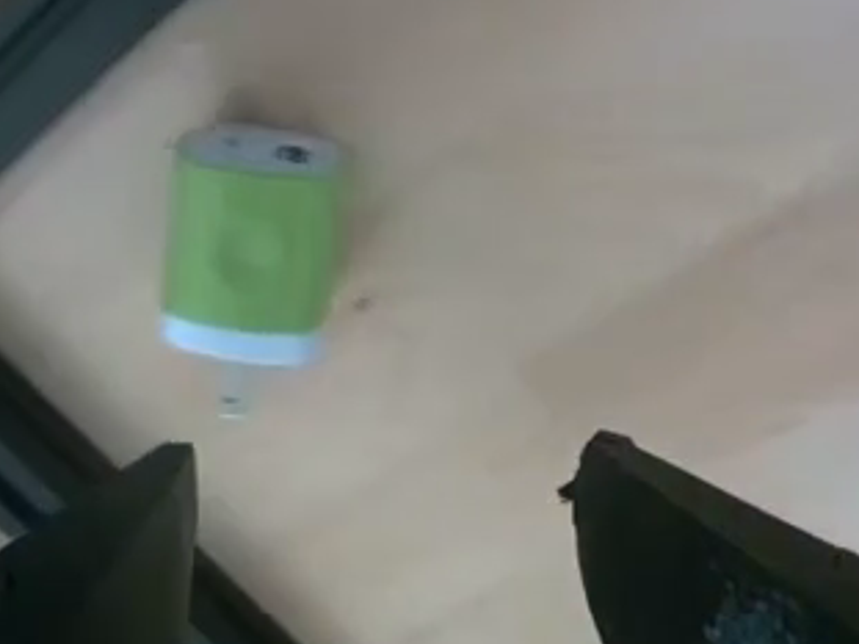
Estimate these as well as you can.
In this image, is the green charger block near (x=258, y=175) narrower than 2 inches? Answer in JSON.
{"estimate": true}

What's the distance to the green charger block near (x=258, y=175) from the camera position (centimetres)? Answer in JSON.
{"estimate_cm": 15.3}

